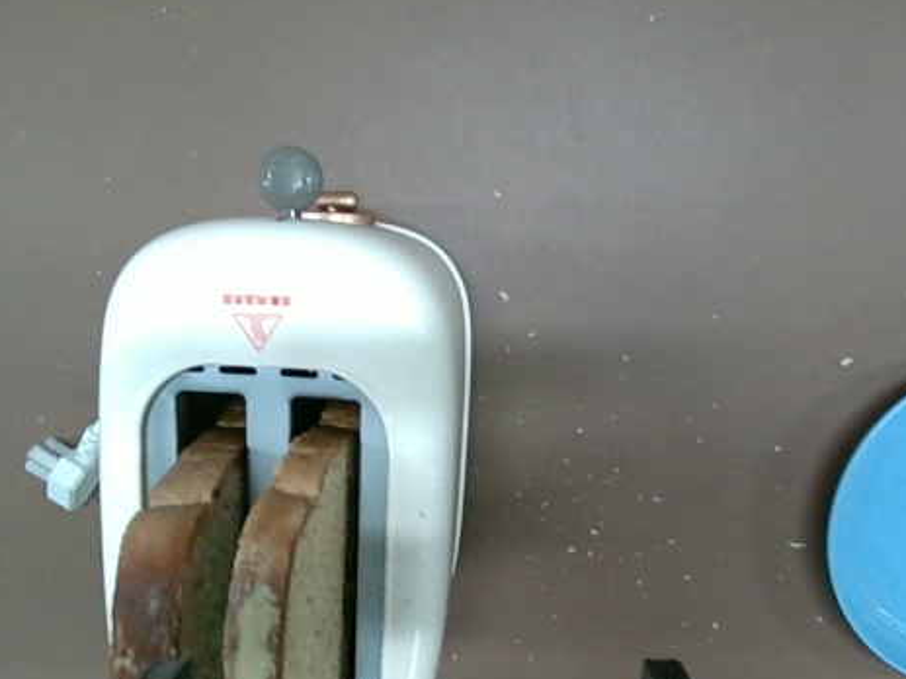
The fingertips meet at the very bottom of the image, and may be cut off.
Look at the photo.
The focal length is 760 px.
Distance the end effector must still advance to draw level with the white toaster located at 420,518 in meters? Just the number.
0.111
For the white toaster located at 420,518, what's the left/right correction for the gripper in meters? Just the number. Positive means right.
-0.008
